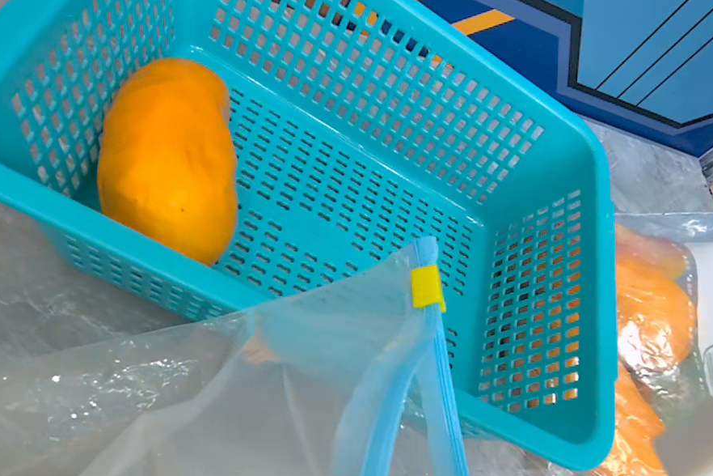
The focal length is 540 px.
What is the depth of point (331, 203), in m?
0.41
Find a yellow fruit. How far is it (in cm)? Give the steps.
Pixel: (166, 149)
Edge pixels: (99, 162), (236, 162)
Span in the image = 236 − 99 = 137 px
Actual span ≈ 7.2 cm
Depth = focal length × actual span / span in the image = 540 × 7.2 / 137 = 28.4 cm
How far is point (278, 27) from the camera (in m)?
0.39
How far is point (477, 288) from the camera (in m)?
0.44
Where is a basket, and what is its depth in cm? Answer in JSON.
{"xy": [397, 138], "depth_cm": 43.8}
